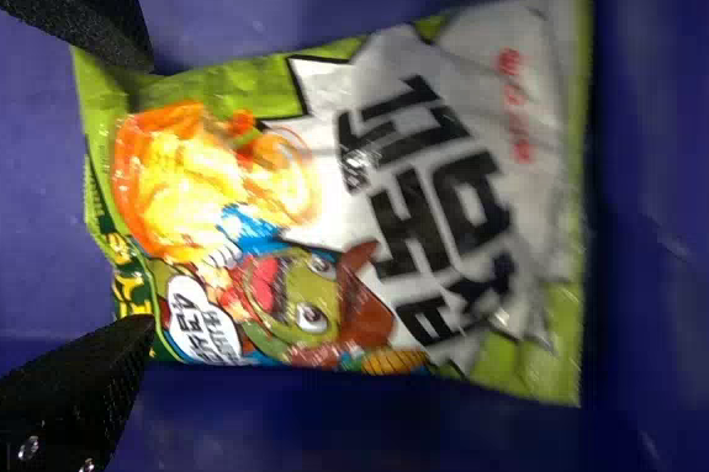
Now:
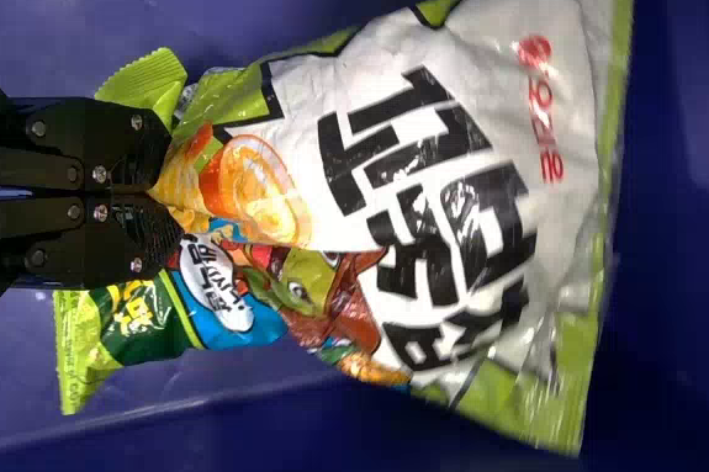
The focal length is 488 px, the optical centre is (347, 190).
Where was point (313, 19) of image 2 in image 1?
out of view
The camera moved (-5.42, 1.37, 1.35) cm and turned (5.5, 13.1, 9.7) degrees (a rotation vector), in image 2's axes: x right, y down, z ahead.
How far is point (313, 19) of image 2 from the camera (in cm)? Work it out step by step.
Match in image 1: out of view, so can't triangulate
Depth by eye ≈ 21.1 cm
